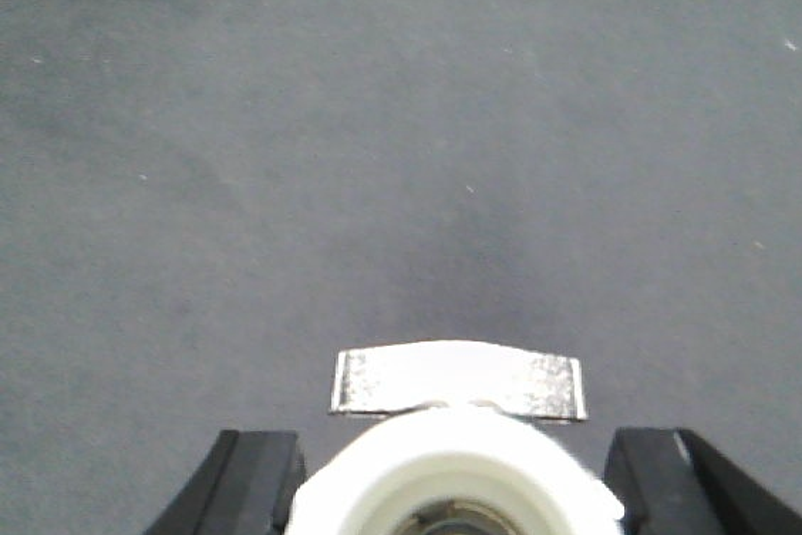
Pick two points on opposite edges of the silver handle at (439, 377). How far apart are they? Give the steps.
Actual span ≈ 4.9 cm
Opposite edges: (334, 375), (581, 382)
Span in the image = √((581 − 334)² + (382 − 375)²) = 247 px
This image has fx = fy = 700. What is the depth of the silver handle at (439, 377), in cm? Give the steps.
Depth = focal length × actual span / span in the image = 700 × 4.9 / 247 = 13.9 cm
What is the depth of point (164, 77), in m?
0.644
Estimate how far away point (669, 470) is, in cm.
10.1
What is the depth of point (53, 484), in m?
0.440
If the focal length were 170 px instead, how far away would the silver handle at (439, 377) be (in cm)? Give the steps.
Depth = focal length × actual span / span in the image = 170 × 4.9 / 247 = 3.4 cm
